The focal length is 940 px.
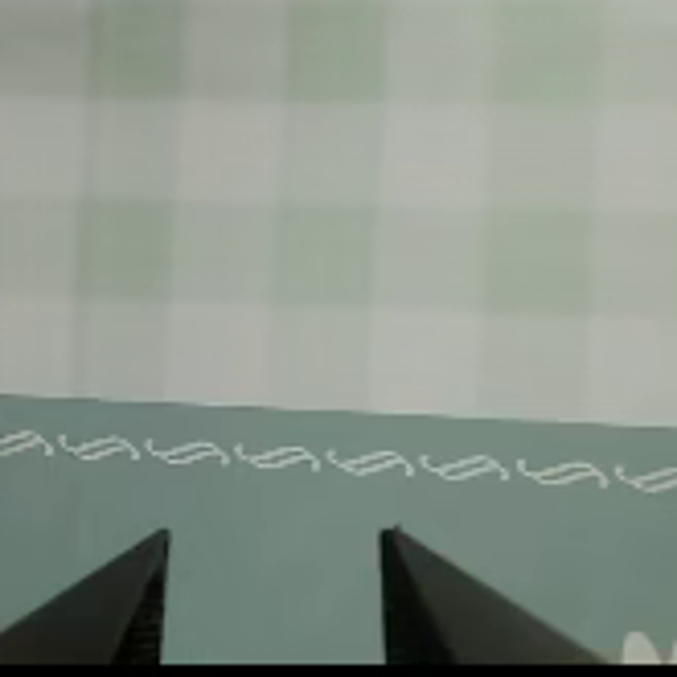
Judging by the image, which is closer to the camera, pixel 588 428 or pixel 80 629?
pixel 80 629

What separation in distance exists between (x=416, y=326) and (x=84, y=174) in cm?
14.8

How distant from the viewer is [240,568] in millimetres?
366

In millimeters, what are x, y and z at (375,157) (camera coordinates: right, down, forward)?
(14, -71, 375)

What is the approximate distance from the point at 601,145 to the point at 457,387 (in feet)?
0.353

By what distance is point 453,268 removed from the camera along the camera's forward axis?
1.217 ft

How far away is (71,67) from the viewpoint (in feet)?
1.255

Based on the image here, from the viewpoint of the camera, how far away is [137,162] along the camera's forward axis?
379 mm

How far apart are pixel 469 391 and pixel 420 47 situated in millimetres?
137

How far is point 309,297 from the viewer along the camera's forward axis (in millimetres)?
373

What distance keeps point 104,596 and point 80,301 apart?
0.241 metres

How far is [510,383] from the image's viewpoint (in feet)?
1.203

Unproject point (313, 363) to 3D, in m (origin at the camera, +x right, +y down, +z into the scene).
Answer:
(-0.010, 0.010, 0.371)

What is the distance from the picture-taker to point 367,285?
372 mm

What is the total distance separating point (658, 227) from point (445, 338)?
9.0cm

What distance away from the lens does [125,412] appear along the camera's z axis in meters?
0.373

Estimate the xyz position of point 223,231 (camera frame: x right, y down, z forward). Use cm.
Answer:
(-4.6, -4.3, 37.5)

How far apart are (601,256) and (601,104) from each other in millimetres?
59

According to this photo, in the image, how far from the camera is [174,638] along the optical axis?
0.365m

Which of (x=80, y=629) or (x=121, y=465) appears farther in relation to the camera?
(x=121, y=465)

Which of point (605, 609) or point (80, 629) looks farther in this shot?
point (605, 609)
